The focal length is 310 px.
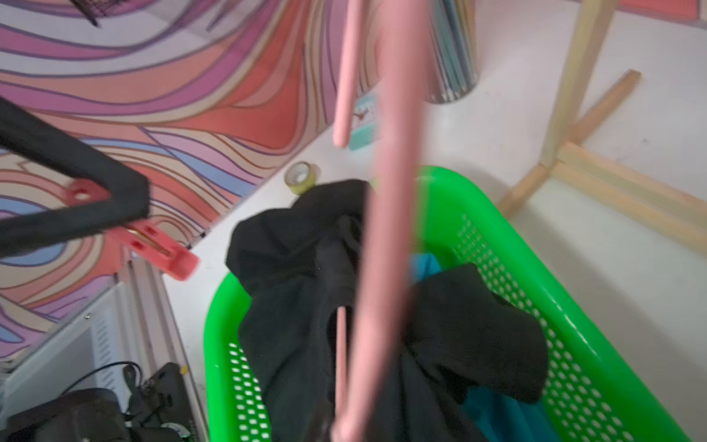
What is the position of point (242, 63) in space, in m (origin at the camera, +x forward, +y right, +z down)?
(0.444, -0.158, -0.207)

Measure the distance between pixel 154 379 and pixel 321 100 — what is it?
0.461m

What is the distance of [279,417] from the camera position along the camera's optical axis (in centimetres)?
22.8

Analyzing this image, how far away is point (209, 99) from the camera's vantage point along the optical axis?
44.3 centimetres

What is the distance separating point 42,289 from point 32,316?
0.053 metres

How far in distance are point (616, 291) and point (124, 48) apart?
22.19 inches

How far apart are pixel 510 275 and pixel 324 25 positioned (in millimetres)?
439

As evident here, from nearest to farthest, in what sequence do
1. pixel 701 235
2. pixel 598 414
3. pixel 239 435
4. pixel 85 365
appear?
1. pixel 598 414
2. pixel 239 435
3. pixel 701 235
4. pixel 85 365

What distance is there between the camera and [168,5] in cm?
36.6

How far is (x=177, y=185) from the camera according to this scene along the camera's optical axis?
1.563 ft

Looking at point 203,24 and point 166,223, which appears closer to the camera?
point 203,24

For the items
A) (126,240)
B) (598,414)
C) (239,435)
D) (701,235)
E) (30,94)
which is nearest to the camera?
(126,240)

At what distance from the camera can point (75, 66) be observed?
34.4 cm

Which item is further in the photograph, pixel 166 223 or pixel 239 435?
pixel 166 223

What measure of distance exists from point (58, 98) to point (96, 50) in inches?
2.66

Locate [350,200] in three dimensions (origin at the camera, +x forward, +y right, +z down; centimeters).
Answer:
(28.6, -0.3, -1.6)

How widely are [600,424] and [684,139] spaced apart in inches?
11.80

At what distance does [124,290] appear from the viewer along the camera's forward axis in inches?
18.06

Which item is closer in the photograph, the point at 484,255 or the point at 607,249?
the point at 484,255

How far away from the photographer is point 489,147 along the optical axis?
0.387 meters

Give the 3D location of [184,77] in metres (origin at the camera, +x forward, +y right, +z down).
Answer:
(0.412, -0.224, -0.176)

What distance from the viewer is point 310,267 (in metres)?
0.277

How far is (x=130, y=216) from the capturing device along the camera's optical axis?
0.125 m
